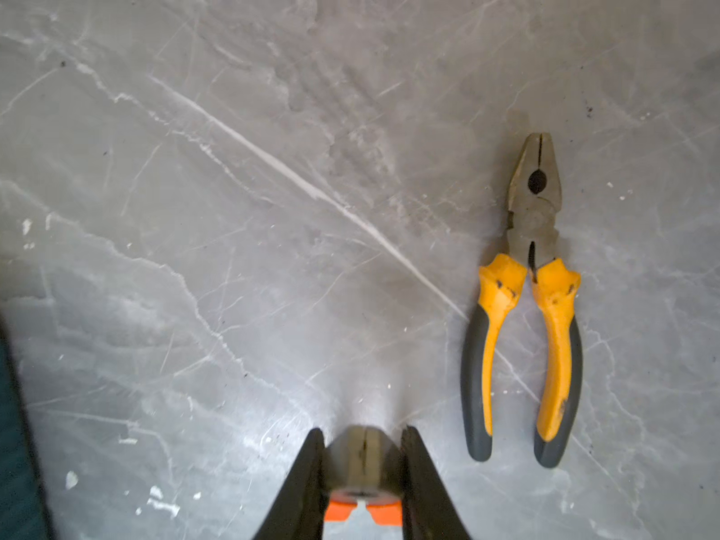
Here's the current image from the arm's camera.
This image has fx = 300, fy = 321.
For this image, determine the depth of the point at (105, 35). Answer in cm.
Approx. 18.2 cm.
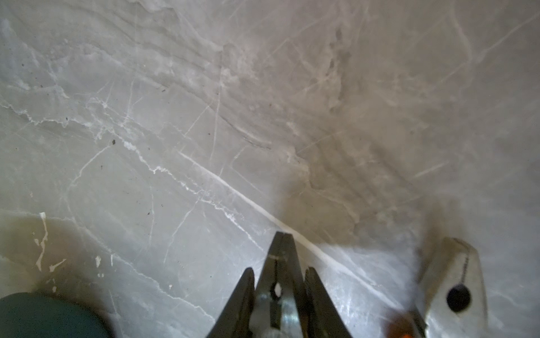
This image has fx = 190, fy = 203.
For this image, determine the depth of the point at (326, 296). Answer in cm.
Approx. 7.4 cm.
